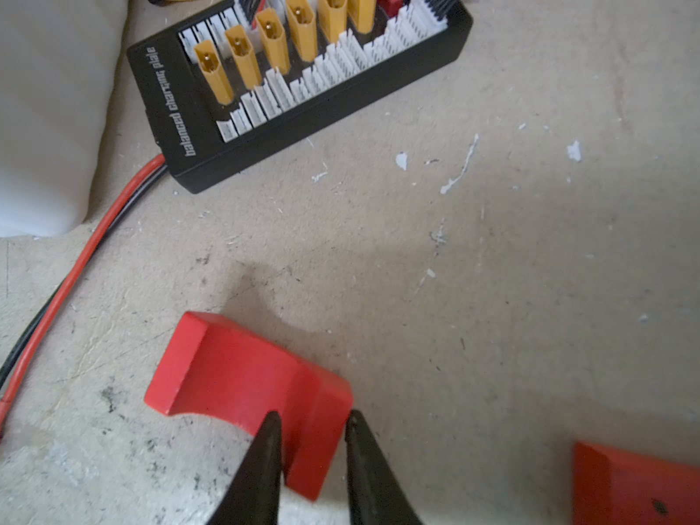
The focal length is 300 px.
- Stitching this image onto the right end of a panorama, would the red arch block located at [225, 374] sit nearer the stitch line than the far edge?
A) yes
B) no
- A)
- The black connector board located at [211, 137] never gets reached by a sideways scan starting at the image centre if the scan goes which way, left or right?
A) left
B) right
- B)
